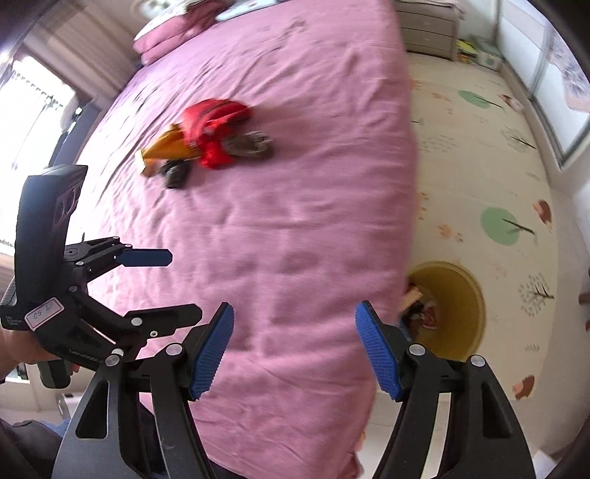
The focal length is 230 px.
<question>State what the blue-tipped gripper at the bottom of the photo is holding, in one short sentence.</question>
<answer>The gripper isn't holding anything.</answer>
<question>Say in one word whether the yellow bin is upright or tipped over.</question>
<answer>upright</answer>
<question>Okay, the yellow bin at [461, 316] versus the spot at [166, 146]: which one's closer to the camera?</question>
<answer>the spot at [166, 146]</answer>
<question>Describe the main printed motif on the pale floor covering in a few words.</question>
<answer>green, round-topped trees</answer>
